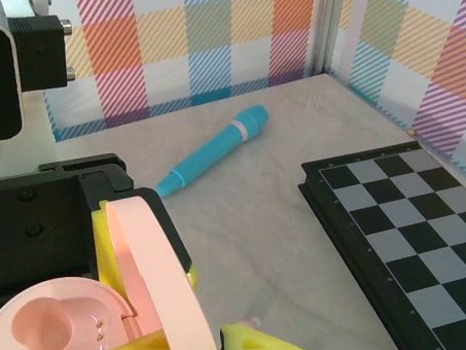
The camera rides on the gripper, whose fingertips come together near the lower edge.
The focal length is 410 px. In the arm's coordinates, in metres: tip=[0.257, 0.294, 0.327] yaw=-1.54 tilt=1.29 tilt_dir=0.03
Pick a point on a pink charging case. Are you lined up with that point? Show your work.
Pink charging case: at (65, 320)
Where the gripper would land, going straight down: (205, 348)
Offset right in the picture: about -0.038 m
Offset up in the picture: about 0.013 m
Picture right, in the arm's axes = (cos(yaw), sin(yaw)) = (cos(-1.54), sin(-1.54)) = (0.031, -1.000)
Picture up, in the arm's axes = (-sin(yaw), cos(yaw)) = (1.000, 0.031)
Move = offset right * picture right + offset up * picture up = -0.038 * (0.031, -1.000) + 0.013 * (1.000, 0.031) = (0.012, 0.038) m
New position = tip + move = (0.257, 0.294) + (0.012, 0.038) = (0.269, 0.332) m
Distance to move = sqrt(0.012^2 + 0.038^2) = 0.040 m
Lined up (within 0.02 m)? 0.040 >= 0.02, so no
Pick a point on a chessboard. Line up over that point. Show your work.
Chessboard: at (444, 274)
Where the gripper would land, going straight down: (205, 348)
Offset right in the picture: about 0.254 m
Offset up in the picture: about 0.208 m
Picture right, in the arm's axes = (cos(yaw), sin(yaw)) = (cos(-1.54), sin(-1.54)) = (0.031, -1.000)
Picture up, in the arm's axes = (-sin(yaw), cos(yaw)) = (1.000, 0.031)
Move = offset right * picture right + offset up * picture up = 0.254 * (0.031, -1.000) + 0.208 * (1.000, 0.031) = (0.216, -0.248) m
New position = tip + move = (0.257, 0.294) + (0.216, -0.248) = (0.473, 0.046) m
Distance to move = sqrt(0.216^2 + (-0.248)^2) = 0.329 m
Lined up before moving (within 0.02 m)? 0.329 >= 0.02, so no
